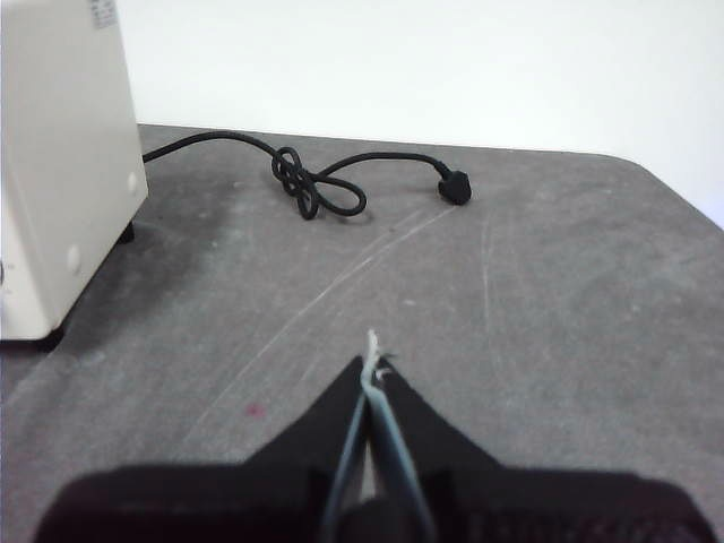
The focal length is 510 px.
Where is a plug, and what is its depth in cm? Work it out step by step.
Position in the image: (454, 187)
Edge pixels: (449, 173), (460, 205)
Size in pixels = sqrt((460 - 449)^2 + (205 - 173)^2) = 34 px
True size ≈ 3.5 cm
Depth = focal length * true size / size in pixels = 510 * 3.5 / 34 = 52.5 cm
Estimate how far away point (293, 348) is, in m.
0.339
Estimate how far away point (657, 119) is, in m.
0.708
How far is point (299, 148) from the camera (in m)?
0.673
